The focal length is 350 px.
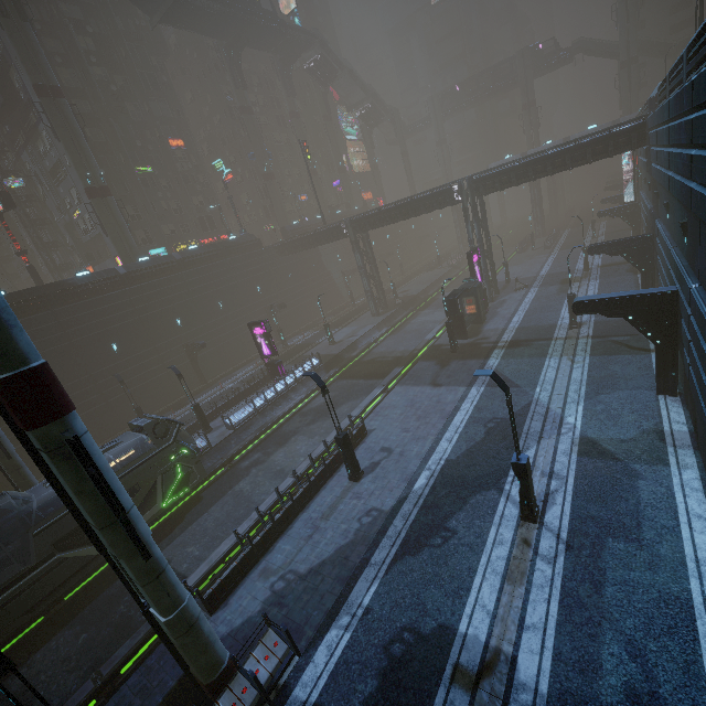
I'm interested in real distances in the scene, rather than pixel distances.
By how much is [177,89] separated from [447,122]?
5547 cm

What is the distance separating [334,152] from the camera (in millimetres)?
66625

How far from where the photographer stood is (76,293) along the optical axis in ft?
102

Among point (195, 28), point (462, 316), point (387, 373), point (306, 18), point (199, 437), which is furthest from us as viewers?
point (306, 18)

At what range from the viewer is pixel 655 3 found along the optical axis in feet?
195

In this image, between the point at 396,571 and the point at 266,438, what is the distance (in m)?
15.8

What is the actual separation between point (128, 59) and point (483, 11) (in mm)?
71699

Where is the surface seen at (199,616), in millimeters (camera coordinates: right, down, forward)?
(-3947, 6749, 9055)

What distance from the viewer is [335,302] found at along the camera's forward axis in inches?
2302

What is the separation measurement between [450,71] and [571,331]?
7819cm

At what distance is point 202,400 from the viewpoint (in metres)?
34.2

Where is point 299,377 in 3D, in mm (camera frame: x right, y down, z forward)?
(-4781, 2218, 31547)

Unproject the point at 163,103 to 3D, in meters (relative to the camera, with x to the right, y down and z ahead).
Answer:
(-25.24, -33.33, 47.09)

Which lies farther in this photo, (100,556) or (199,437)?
(199,437)

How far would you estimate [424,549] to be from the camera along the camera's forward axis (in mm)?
12312

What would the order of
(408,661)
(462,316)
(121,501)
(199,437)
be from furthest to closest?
(462,316) > (199,437) > (408,661) > (121,501)

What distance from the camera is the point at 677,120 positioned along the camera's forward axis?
12.8 m

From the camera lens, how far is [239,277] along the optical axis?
1721 inches

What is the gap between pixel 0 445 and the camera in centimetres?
1705

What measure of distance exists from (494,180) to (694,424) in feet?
80.8

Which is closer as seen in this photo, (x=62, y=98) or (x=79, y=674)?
(x=79, y=674)

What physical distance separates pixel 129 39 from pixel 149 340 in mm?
39437

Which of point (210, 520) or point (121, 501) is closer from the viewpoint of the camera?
point (121, 501)
